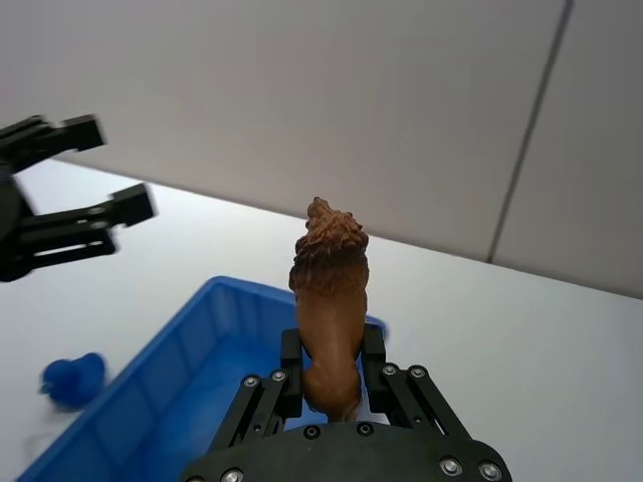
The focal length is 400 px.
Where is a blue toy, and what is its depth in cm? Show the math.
Location: (72, 382)
Edges: (68, 359), (79, 407)
Size in the image = √((79 − 68)² + (407 − 359)²) = 49 px
Actual size ≈ 4.4 cm
Distance = focal length × actual size / size in the image = 400 × 4.4 / 49 = 35.9 cm
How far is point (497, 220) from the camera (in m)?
0.497
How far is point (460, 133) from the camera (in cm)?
46.0
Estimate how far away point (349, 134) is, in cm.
52.1
